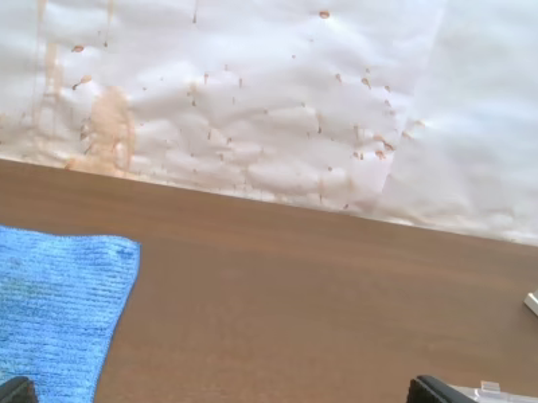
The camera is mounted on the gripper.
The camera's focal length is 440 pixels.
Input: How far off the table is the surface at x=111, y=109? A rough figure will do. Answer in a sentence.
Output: The surface at x=111, y=109 is 88 mm above the table.
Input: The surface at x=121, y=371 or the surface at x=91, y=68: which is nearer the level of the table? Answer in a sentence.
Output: Of the surface at x=121, y=371 and the surface at x=91, y=68, the surface at x=121, y=371 is lower.
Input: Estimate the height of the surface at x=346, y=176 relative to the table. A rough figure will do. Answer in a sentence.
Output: Relative to the table, the height of the surface at x=346, y=176 is 55 mm.
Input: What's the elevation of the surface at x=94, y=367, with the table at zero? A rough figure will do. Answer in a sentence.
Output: The surface at x=94, y=367 is 0 mm above the table.
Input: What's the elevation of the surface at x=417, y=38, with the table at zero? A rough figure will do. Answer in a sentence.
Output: Relative to the table, the height of the surface at x=417, y=38 is 239 mm.
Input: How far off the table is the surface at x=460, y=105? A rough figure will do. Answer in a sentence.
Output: The surface at x=460, y=105 is 174 mm above the table.
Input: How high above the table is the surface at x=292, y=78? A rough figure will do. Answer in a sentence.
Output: The surface at x=292, y=78 is 166 mm above the table.
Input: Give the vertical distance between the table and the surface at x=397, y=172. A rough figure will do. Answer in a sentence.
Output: Measured up from the table, the surface at x=397, y=172 is at 72 mm.
